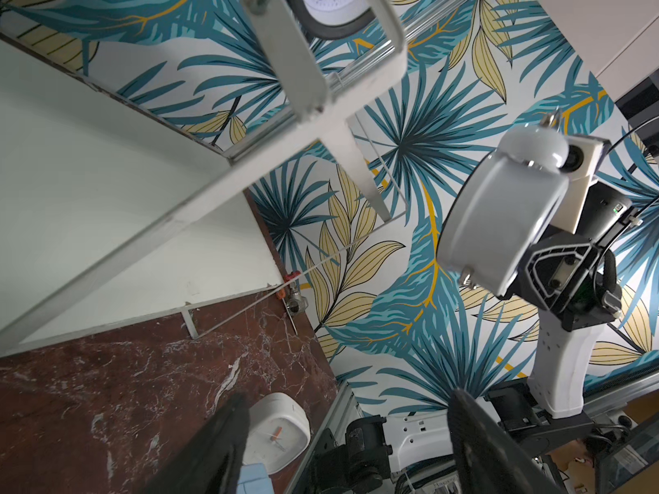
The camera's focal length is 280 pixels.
Q1. How far the fingers are from the white square clock @ <282, 431>?
a. 36 centimetres
b. 23 centimetres
A1. a

Q2. Lateral offset, tool tip to the white twin-bell clock @ <501, 214>?
a. 9 centimetres left
b. 9 centimetres right
A2. b

Q3. Would the white twin-bell clock @ <501, 214> remain out ahead of the end effector after it moves 20 centimetres forward?
a. No
b. Yes
A3. a

